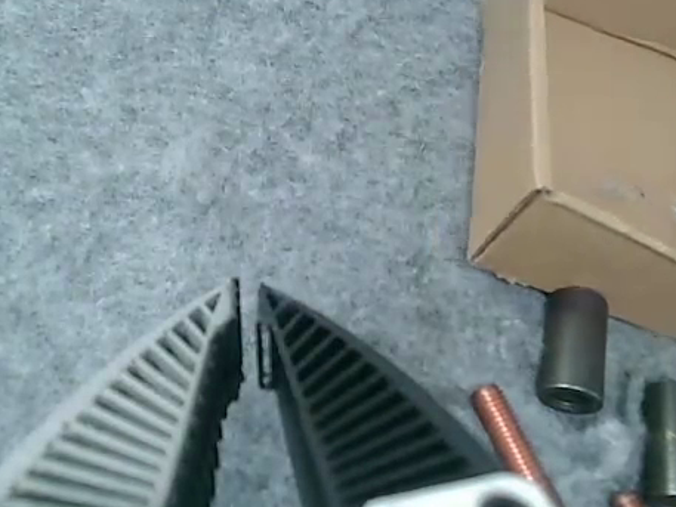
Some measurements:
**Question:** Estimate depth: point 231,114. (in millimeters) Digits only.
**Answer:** 225

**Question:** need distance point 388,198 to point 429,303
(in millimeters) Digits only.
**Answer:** 39

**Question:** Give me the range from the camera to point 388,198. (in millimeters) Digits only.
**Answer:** 223

